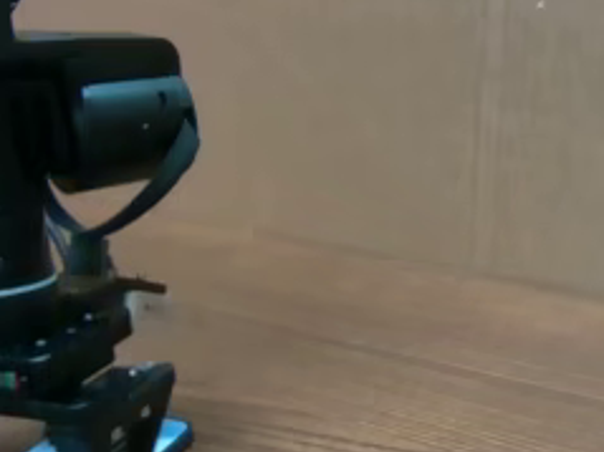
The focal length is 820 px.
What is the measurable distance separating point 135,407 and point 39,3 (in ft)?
2.10

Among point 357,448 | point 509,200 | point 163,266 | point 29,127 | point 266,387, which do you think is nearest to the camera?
point 29,127

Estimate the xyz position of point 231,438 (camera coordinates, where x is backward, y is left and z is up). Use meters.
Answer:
(-0.480, 0.040, -0.123)

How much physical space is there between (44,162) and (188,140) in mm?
63

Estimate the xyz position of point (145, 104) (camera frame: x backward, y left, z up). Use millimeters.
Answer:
(-389, 67, 53)

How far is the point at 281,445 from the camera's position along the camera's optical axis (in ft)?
1.53

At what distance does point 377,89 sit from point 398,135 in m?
0.04

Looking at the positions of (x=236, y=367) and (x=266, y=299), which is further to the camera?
(x=266, y=299)

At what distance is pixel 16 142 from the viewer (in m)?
0.38

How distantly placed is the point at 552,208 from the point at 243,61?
0.32 m

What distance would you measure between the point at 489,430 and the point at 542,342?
12.3cm

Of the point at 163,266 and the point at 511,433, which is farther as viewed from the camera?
the point at 163,266

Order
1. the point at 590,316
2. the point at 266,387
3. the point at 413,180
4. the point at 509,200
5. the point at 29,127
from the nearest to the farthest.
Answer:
the point at 29,127
the point at 266,387
the point at 590,316
the point at 509,200
the point at 413,180

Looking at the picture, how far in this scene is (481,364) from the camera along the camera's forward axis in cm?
53.6

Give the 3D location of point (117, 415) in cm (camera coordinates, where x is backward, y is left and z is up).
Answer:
(-38.1, 8.1, -8.6)

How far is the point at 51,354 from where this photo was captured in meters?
0.38

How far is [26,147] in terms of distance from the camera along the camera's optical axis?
0.38 metres

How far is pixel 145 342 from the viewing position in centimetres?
61.3

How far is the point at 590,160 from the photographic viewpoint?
1.979 ft

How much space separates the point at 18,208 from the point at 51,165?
23 millimetres

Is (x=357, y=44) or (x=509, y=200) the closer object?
(x=509, y=200)

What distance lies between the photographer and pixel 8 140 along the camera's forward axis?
0.37 meters

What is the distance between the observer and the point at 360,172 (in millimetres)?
732
